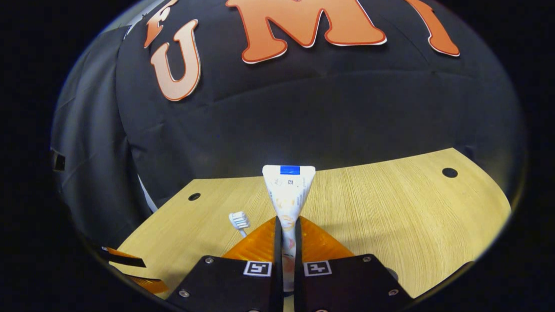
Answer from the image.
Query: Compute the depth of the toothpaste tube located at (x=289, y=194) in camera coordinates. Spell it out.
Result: Thirteen centimetres
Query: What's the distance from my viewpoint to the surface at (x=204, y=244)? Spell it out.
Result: Twenty-seven centimetres
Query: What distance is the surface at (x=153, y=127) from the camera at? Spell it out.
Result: Fifty-four centimetres
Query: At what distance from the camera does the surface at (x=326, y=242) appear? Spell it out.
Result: Nine centimetres
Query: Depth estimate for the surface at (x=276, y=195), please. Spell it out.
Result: Fourteen centimetres
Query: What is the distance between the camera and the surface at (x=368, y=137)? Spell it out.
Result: Thirty-seven centimetres
